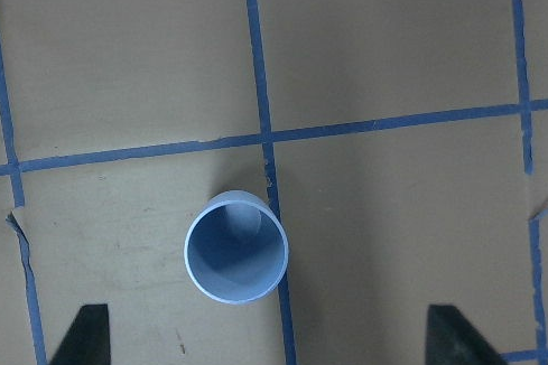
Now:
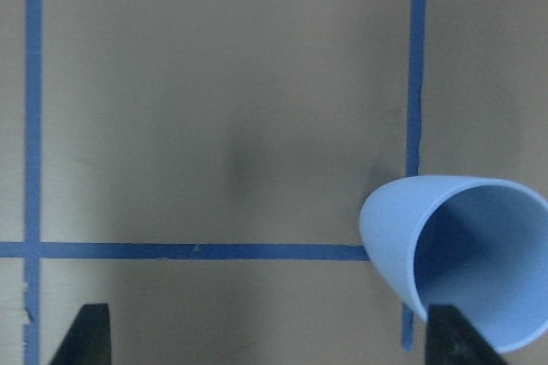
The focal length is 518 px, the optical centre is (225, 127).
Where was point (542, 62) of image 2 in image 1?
out of view
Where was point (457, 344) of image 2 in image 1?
on the gripper
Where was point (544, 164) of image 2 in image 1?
out of view
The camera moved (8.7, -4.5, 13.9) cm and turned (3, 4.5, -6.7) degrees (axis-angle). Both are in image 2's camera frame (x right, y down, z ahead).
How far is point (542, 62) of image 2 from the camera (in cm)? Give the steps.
Match in image 1: out of view, so can't triangulate
Estimated depth: about 36.2 cm
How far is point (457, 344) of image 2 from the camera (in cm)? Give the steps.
Match in image 1: it moves with the camera, so can't triangulate
Estimated depth: about 12.5 cm
